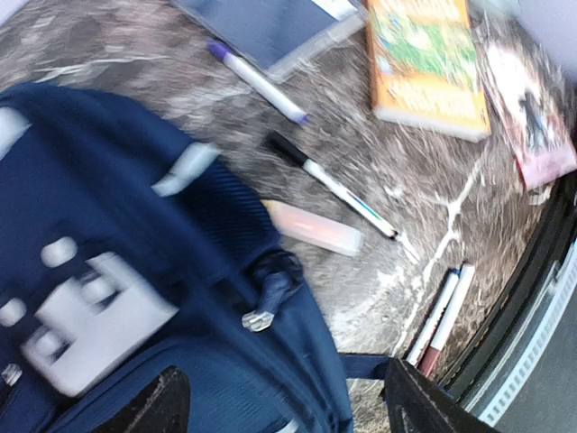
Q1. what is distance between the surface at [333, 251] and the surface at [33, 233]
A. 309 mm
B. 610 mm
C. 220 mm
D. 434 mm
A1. C. 220 mm

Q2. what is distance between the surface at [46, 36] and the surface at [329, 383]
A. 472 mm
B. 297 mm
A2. A. 472 mm

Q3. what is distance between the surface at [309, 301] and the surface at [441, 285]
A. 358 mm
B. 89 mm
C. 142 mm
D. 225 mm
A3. C. 142 mm

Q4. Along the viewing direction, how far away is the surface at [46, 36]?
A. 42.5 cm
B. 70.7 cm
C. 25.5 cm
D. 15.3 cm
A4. C. 25.5 cm

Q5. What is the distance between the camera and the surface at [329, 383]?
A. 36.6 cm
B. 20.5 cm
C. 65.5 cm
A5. B. 20.5 cm

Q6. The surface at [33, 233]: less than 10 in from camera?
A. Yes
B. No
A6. A. Yes

